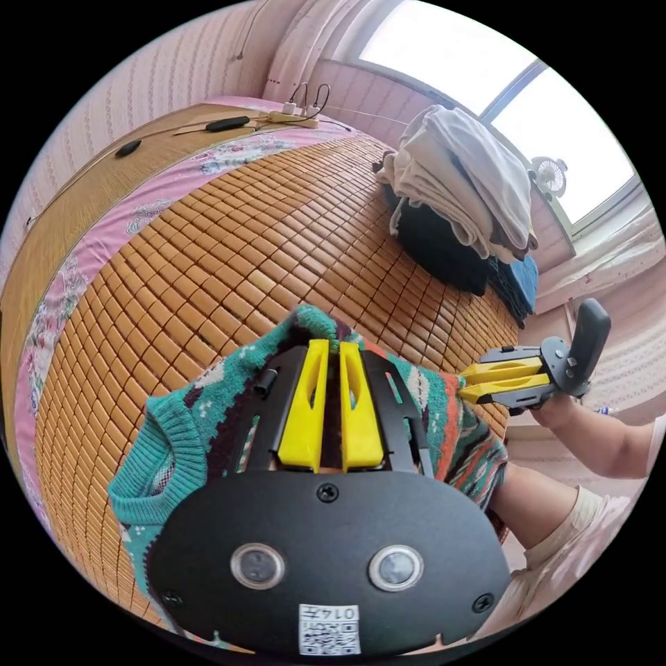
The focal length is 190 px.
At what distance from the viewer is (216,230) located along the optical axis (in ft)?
0.659

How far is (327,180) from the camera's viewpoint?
305 mm

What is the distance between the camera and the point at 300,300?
233 mm
